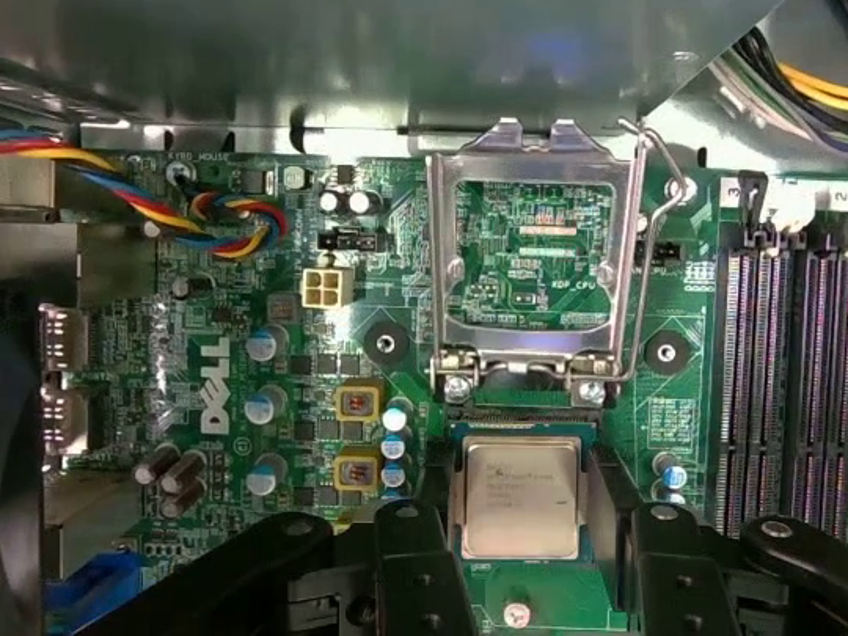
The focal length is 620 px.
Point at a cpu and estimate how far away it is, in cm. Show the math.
Location: (520, 497)
Edges: (522, 437), (522, 559)
Size in pixels = 559 − 437 = 122 px
Physical size ≈ 3.2 cm
Distance from the camera = focal length × physical size ÷ size in pixels = 620 × 3.2 ÷ 122 = 16.3 cm
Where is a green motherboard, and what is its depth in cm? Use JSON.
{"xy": [203, 401], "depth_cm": 16.7}
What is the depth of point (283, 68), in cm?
11.0
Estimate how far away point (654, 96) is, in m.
0.123
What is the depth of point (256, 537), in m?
0.100
